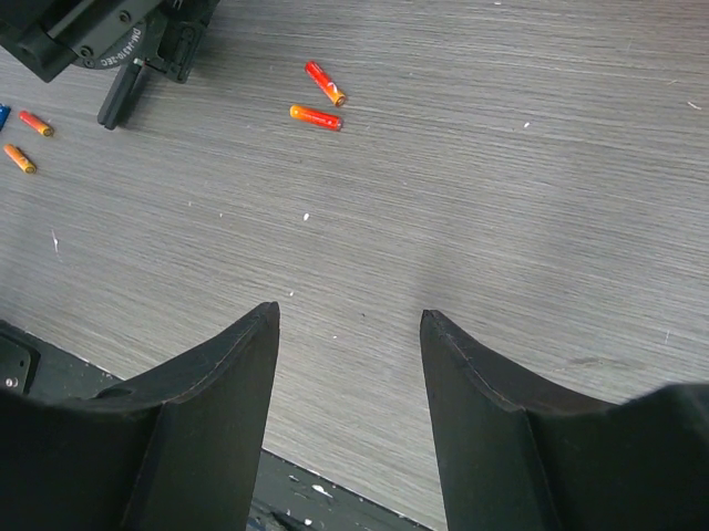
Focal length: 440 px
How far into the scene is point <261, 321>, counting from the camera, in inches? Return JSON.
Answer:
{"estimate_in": 5.0}
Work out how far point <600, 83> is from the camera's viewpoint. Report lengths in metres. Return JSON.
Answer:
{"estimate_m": 0.279}
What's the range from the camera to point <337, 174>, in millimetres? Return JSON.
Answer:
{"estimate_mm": 336}
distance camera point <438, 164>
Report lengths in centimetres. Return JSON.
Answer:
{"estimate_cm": 31.1}
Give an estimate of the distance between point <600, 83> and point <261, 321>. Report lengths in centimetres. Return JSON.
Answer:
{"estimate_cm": 27.6}
